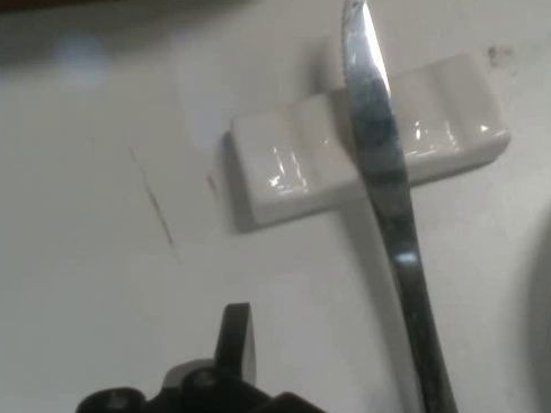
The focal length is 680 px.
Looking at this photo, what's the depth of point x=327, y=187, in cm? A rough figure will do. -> The depth is 26 cm.
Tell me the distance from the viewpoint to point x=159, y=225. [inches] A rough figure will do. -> Close to 11 in.
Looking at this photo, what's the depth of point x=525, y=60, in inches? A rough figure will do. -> Looks like 12 in.
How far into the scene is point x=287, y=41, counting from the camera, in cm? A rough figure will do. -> The camera is 30 cm from point x=287, y=41.
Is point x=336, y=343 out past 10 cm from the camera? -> yes
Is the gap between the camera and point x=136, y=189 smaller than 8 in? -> no
